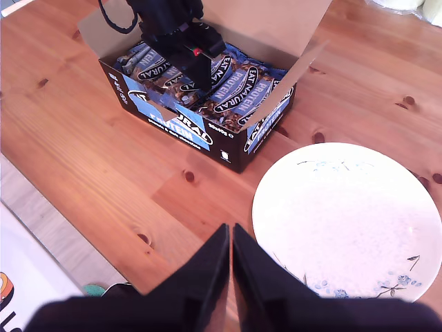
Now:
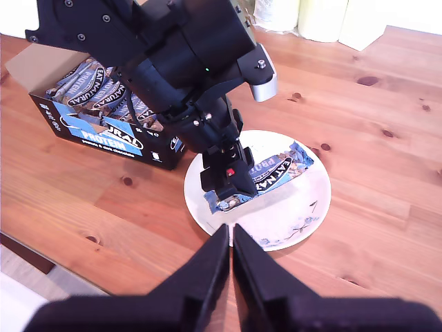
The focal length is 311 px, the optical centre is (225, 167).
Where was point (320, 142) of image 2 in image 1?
[432, 170]
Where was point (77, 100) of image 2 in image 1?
[149, 74]
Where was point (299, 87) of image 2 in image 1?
[413, 89]
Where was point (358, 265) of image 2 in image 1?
out of view
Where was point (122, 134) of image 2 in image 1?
[192, 125]
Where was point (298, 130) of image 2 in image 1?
[404, 149]
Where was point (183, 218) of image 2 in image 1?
hidden
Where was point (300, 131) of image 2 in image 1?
[406, 150]
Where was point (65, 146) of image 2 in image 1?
[130, 121]
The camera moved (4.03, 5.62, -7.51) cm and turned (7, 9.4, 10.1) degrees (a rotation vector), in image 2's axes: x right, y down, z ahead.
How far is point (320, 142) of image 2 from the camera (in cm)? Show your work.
Match in image 1: (432, 170)
Lens distortion: small
With the camera's turn undone = (432, 170) rotated by (-7, -9.4, -10.1) degrees = (366, 177)
Shift in x = 366 - 320 = 46 px
Pixels from centre = 366 - 225 = 141 px
Depth = (focal length * move right - pixels from centre * move ahead) / shift = (311 * 4.03 - 141 * (-7.51)) / 46 = (1253.33 - (-1058.91)) / 46 = 2312.24 / 46 = 50.3 cm
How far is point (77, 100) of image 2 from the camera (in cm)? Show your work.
Match in image 1: (149, 74)
Lens distortion: small
With the camera's turn undone = (149, 74) rotated by (-7, -9.4, -10.1) degrees = (83, 129)
Shift in y = 129 - 100 = 29 px
Pixels from centre = 129 - 167 = -38 px
Depth = (focal length * move down - pixels from centre * move ahead) / shift = (311 * 5.62 - (-38) * (-7.51)) / 29 = (1747.82 - 285.38) / 29 = 1462.44 / 29 = 50.4 cm
